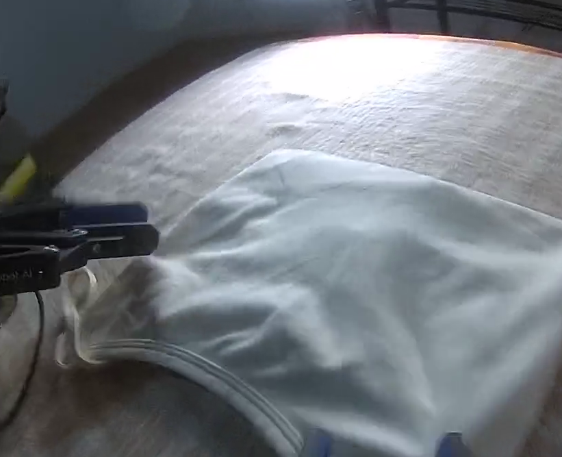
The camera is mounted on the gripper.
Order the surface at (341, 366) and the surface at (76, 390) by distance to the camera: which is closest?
the surface at (341, 366)
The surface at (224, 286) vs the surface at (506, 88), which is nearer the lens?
the surface at (224, 286)
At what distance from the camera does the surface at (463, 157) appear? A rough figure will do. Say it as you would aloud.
twenty-six centimetres
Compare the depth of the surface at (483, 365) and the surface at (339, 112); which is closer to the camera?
the surface at (483, 365)
